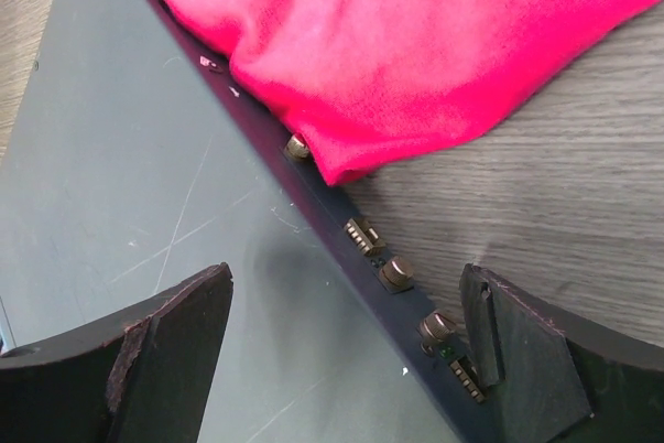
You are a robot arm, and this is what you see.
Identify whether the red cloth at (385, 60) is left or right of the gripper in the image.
right
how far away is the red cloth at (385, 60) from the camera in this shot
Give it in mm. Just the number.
160
